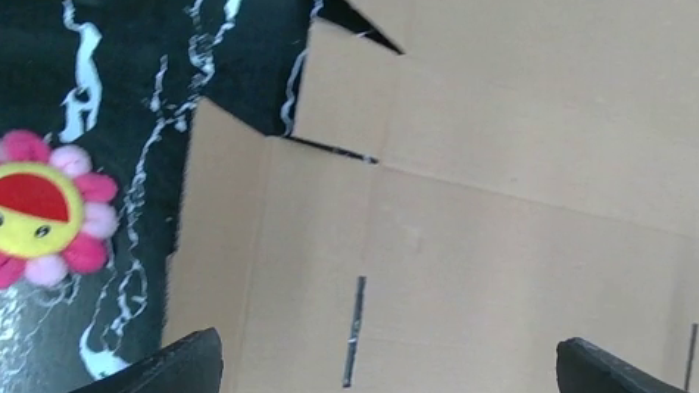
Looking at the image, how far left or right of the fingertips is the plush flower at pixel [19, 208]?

14.9 cm to the left.

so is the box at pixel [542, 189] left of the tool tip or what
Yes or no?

No.

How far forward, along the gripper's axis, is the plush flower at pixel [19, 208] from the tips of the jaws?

About 8.2 cm.

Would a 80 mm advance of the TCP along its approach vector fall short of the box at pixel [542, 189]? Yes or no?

Yes.

